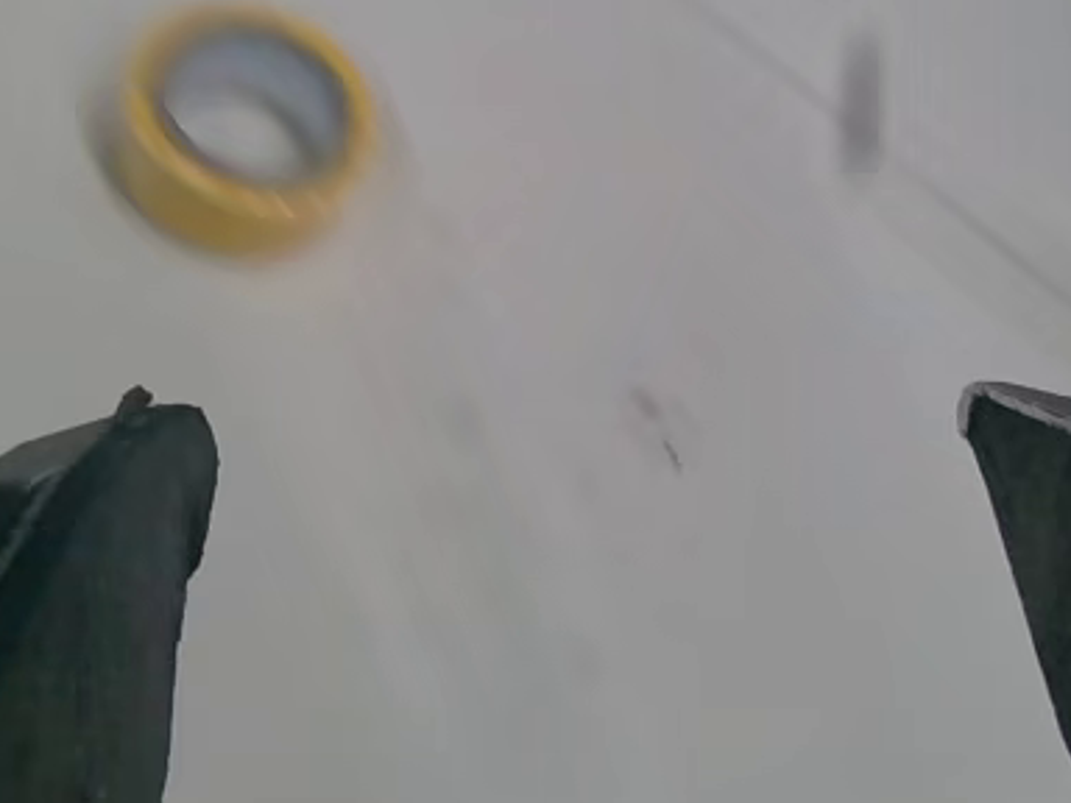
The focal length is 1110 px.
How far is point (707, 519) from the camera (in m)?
0.227
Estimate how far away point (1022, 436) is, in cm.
9.3
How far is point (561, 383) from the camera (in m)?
0.229
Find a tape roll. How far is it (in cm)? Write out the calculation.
Pixel: (216, 54)
Opposite edges: (124, 90), (365, 170)
Span in the image = √((365 - 124)² + (170 - 90)²) = 254 px
Actual span ≈ 4.5 cm
Distance from the camera = focal length · actual span / span in the image = 1110 · 4.5 / 254 = 19.7 cm
